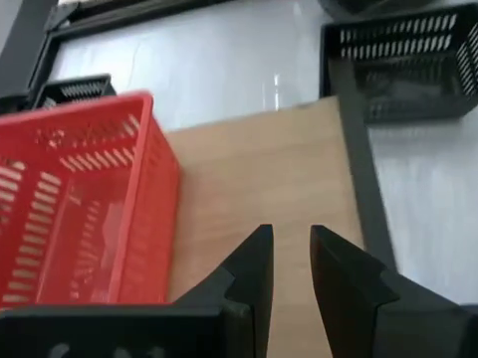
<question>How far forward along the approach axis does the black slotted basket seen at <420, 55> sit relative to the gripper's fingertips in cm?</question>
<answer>The black slotted basket seen at <420, 55> lies ahead of the gripper tips, along the gripper axis, by 29.8 centimetres.</answer>
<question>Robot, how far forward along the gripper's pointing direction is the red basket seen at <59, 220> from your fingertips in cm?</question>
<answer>In the pointing direction, the distance still to close between the jaws and the red basket seen at <59, 220> is 10.3 centimetres.</answer>
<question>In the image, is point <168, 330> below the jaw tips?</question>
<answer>Yes.</answer>
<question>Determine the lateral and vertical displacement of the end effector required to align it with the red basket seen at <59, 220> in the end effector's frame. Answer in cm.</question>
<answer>To line the gripper up with the red basket seen at <59, 220> in its own frame, it should move 15.2 centimetres left and 4.5 centimetres down.</answer>
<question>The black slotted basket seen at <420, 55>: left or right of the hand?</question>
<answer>Measured against the claw, the black slotted basket seen at <420, 55> lies right.</answer>
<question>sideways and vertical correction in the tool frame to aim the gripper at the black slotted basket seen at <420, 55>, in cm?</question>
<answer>In the tool frame, pointing the fingers straight at the black slotted basket seen at <420, 55> calls for a shift of 16.9 centimetres right and 6.7 centimetres up.</answer>
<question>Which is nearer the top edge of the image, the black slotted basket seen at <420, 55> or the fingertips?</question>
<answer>The black slotted basket seen at <420, 55> is closer to the top edge than the fingertips.</answer>
